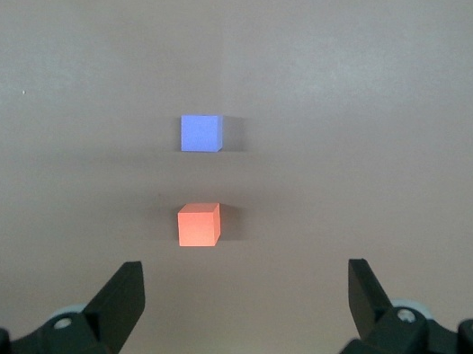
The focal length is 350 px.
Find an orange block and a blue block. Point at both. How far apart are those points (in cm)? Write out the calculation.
Orange block: pixel (198, 218), depth ≈ 59.6 cm
Blue block: pixel (201, 131), depth ≈ 58.2 cm
Gap in the image plane ≈ 14.9 cm
Depth gap = 59.6 - 58.2 = 1.4 cm
Distance = √(gap in the image plane² + depth gap²) = √(14.9² + 1.4²) = 15.0 cm
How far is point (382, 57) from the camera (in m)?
0.618
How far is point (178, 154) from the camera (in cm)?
65.3
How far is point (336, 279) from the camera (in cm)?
66.6
